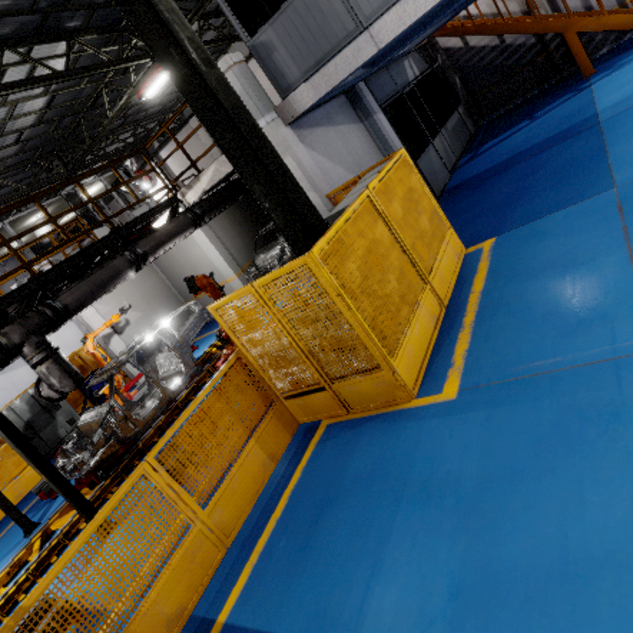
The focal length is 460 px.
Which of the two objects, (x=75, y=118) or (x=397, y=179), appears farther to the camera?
(x=75, y=118)

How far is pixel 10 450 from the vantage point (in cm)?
1349

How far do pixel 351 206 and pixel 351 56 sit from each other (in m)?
3.39

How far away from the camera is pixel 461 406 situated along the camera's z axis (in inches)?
202

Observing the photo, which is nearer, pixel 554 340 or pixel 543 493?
pixel 543 493

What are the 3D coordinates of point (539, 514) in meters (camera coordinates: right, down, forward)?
(1.67, 1.47, 3.62)

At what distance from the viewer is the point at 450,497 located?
4244 millimetres

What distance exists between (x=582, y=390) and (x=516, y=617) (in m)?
2.06

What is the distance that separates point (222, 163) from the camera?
32.6 feet

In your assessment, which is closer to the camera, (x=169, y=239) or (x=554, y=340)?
(x=554, y=340)

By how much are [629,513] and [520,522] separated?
73 cm

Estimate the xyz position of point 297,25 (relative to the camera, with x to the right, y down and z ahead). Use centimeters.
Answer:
(-35, -512, 765)

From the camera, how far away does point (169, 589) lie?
4990 mm

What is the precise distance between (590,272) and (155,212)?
873 centimetres

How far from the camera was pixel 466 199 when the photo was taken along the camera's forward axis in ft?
36.5

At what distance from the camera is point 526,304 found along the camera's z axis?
5.96 metres

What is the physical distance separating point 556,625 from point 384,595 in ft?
4.31

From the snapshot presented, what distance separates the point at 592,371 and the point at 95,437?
8734mm

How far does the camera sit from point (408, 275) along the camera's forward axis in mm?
6682

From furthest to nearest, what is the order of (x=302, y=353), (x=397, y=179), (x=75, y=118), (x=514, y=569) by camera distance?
(x=75, y=118) → (x=397, y=179) → (x=302, y=353) → (x=514, y=569)

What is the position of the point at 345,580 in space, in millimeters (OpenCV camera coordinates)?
(248, 2289, 4207)

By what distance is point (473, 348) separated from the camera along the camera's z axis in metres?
5.88

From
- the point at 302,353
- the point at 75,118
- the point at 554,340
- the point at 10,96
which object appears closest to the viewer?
the point at 554,340
